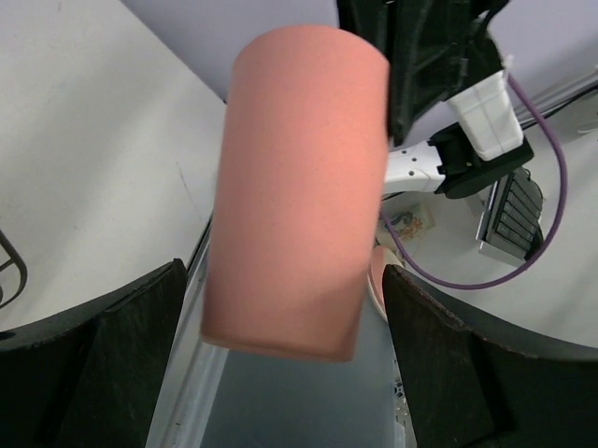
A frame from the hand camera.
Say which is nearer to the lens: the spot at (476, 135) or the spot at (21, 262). spot at (21, 262)
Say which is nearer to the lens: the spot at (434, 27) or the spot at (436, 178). spot at (434, 27)
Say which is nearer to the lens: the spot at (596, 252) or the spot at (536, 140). spot at (536, 140)
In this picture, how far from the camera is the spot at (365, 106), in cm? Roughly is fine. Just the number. 15
